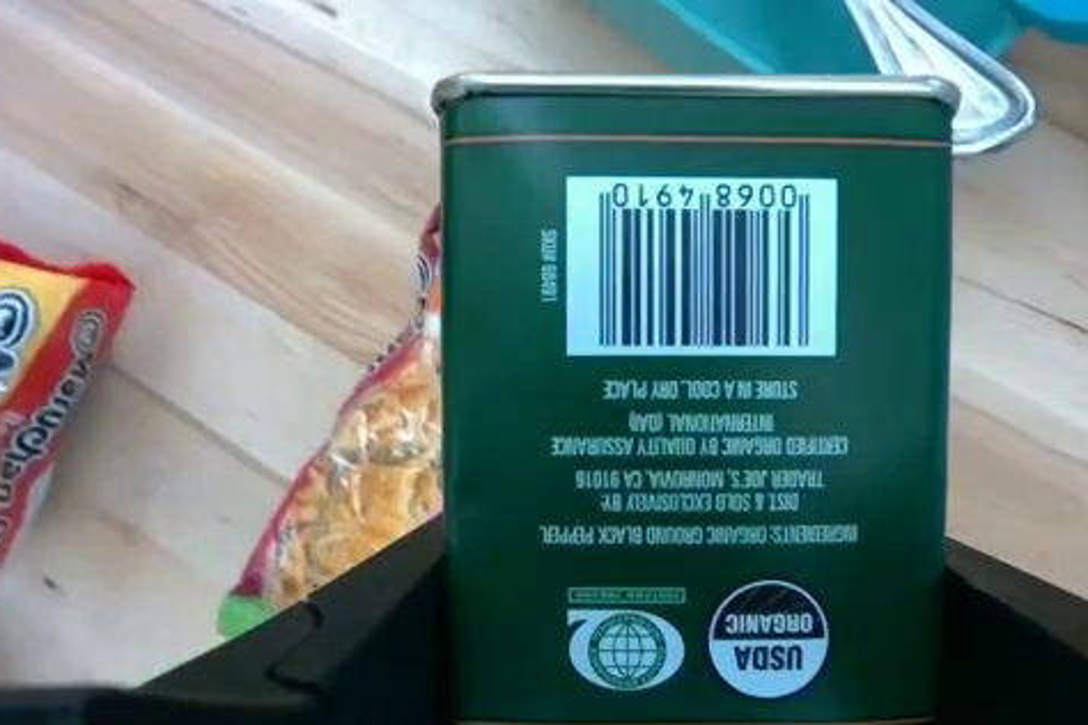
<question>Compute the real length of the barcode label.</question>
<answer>2.9 centimetres.</answer>
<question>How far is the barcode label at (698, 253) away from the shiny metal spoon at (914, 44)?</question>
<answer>10.6 centimetres.</answer>
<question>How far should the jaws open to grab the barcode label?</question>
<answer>1.8 centimetres.</answer>
